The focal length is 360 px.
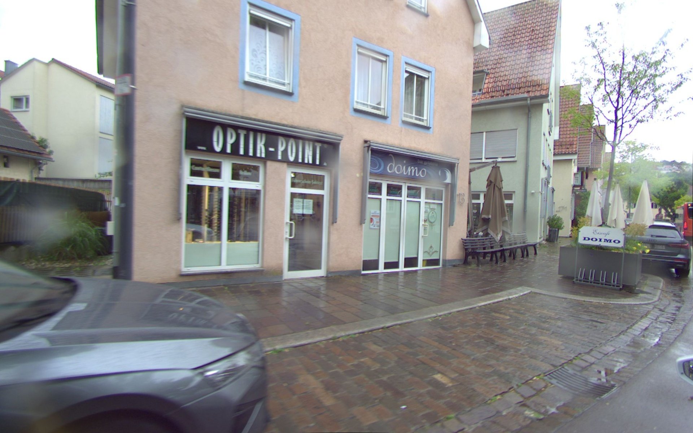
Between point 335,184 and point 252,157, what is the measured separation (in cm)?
187

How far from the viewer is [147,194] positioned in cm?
574

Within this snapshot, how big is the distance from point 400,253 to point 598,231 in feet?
14.8

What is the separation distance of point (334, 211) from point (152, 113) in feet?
12.4

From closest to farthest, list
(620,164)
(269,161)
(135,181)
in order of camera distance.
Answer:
(135,181) < (269,161) < (620,164)

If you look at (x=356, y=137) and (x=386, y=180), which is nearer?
(x=356, y=137)

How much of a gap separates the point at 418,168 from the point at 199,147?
17.8 feet

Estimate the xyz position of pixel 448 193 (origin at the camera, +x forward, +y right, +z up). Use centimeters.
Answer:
(997, 278, 68)

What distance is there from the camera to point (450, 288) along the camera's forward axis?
396 inches

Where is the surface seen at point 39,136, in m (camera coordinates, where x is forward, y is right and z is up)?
(23.06, -20.09, 5.15)

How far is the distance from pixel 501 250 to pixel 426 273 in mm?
5910

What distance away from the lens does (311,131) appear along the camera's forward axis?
7154mm

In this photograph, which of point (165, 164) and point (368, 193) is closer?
point (165, 164)

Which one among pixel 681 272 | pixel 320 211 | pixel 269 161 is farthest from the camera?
pixel 681 272

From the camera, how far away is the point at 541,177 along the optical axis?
16.5 metres

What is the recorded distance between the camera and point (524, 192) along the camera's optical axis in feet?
52.9

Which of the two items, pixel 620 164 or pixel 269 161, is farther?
pixel 620 164

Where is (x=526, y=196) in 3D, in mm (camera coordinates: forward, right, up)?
(16119, 8058, 988)

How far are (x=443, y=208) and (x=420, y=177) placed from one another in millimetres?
1266

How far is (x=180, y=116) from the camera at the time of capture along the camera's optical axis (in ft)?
19.2

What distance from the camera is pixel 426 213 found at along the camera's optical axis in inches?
385

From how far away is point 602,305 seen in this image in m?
8.02

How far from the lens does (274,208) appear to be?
22.9 feet
